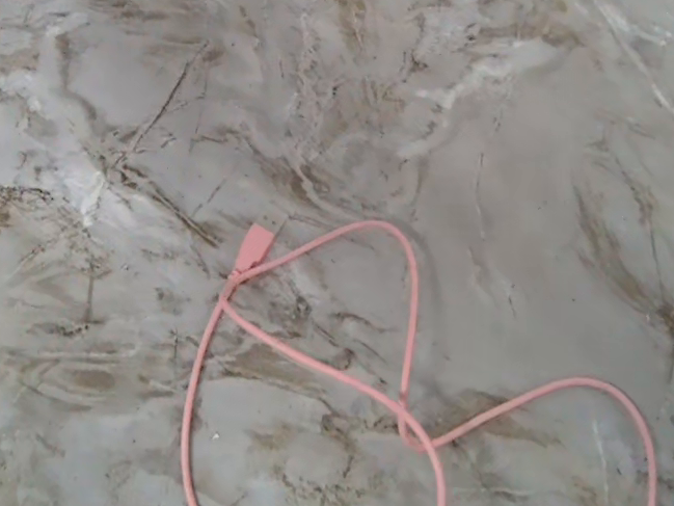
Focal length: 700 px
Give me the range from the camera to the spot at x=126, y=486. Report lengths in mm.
approximately 366 mm
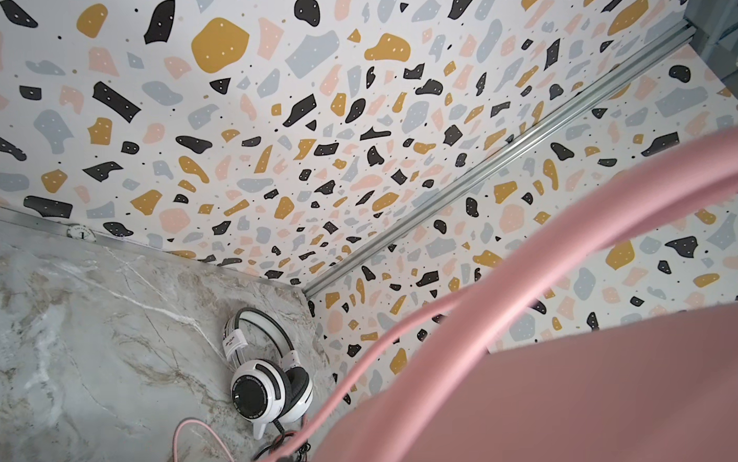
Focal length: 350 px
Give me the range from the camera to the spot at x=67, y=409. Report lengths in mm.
approximately 330 mm
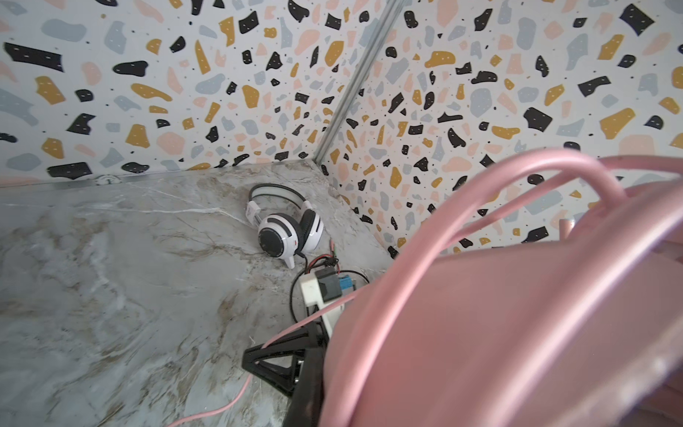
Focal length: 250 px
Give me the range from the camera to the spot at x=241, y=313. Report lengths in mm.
approximately 458 mm
